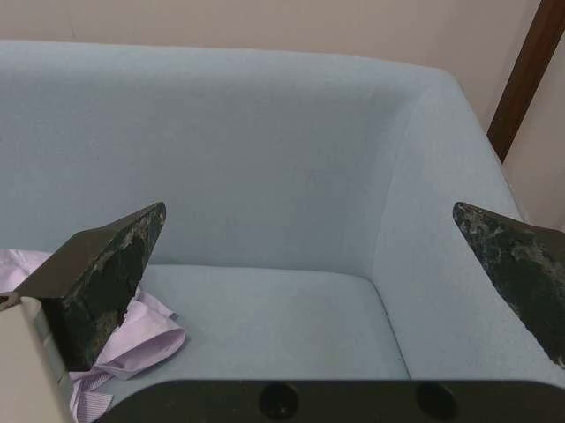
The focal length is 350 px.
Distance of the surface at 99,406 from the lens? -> 37.4 cm
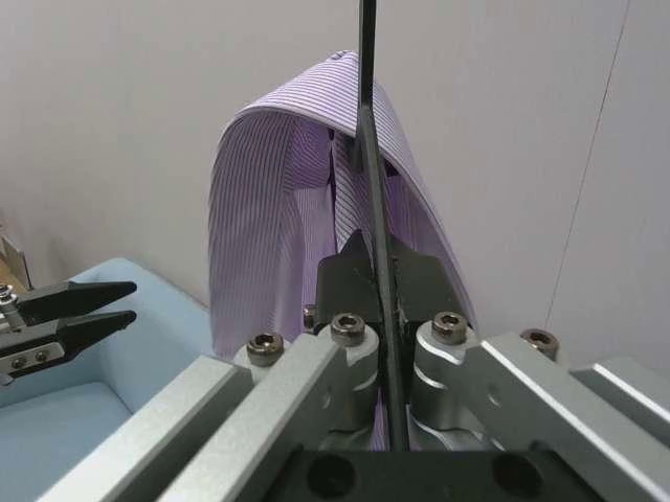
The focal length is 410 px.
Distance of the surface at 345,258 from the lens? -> 16.4 cm
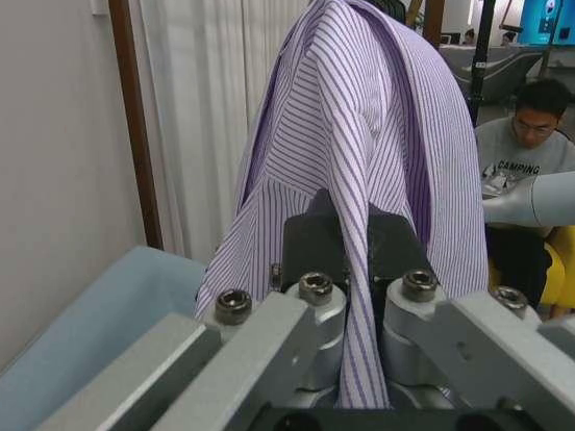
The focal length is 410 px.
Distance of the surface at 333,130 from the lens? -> 16.2 cm
